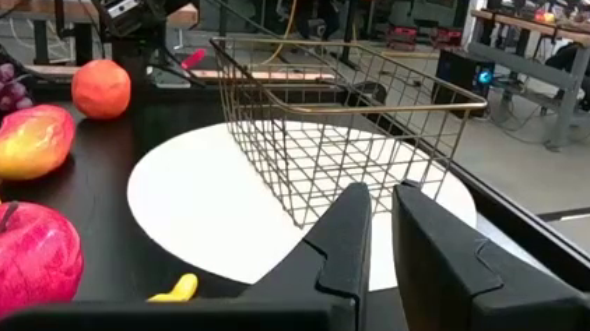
[request] Quick check: is the hand left or right of the red-and-yellow oval mango in the frame?
[reply] right
[request] Would the gripper's fingertips be past the red-and-yellow oval mango after a 10 centimeters push forward?
[reply] No.
